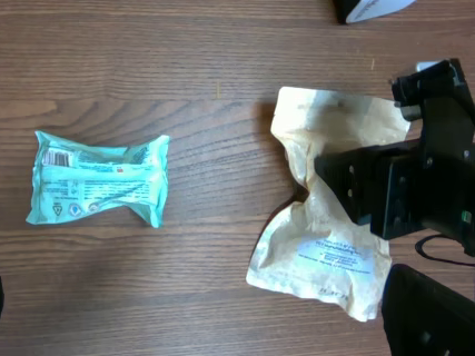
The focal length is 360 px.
> How big is the sideways gap from the hand to the white barcode label @ (56, 157), and which way?
Left 117 mm
> Could you tell me how far to the left or right the teal packet @ (90, 179) is from the fingers?
Left 86 mm
> if the hand moves 90 mm straight ahead, does it still fall short of the teal packet @ (90, 179)
Reply YES or NO.
YES
